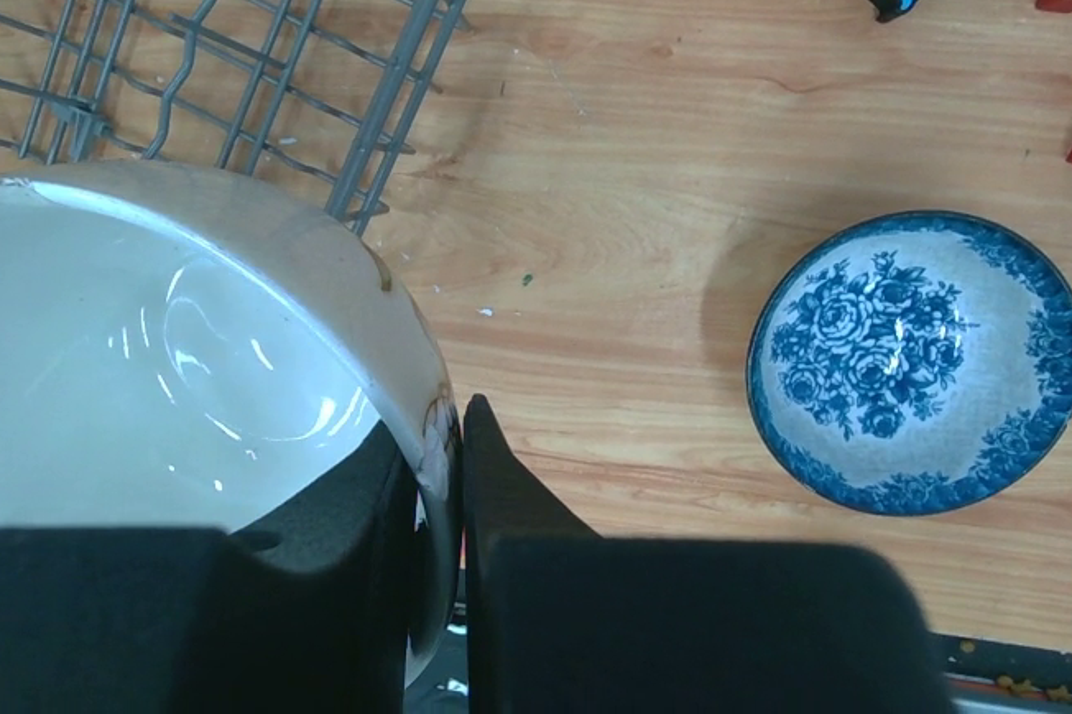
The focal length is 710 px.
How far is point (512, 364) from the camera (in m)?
0.344
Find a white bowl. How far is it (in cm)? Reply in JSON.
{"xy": [117, 343], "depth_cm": 15.9}
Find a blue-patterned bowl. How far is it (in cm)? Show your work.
Location: (921, 344)
Endpoints: (916, 213), (916, 514)
Size in pixels = 514 - 213 = 301 px
Actual size ≈ 11.7 cm
Depth = focal length × actual size / size in pixels = 710 × 11.7 / 301 = 27.6 cm
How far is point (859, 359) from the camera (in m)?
0.312
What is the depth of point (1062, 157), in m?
0.294
